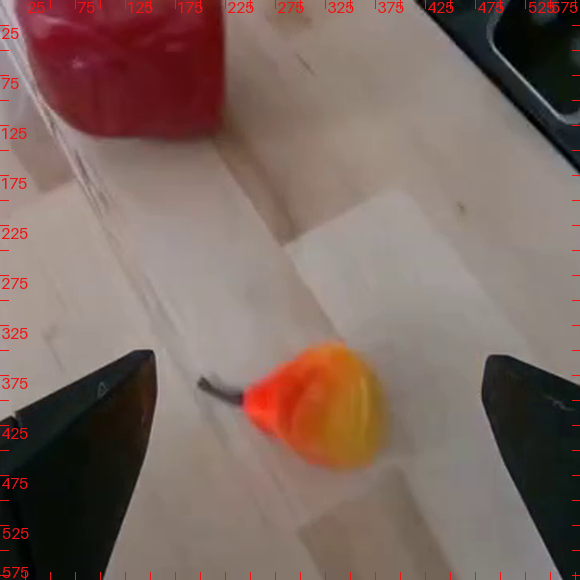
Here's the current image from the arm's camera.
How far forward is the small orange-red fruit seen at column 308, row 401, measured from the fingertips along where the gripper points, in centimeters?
Roughly 0.9 cm.
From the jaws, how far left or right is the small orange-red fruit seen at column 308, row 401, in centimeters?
Estimate: 0.2 cm left.
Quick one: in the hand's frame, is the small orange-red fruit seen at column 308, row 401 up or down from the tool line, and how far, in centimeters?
Roughly 1.0 cm down.
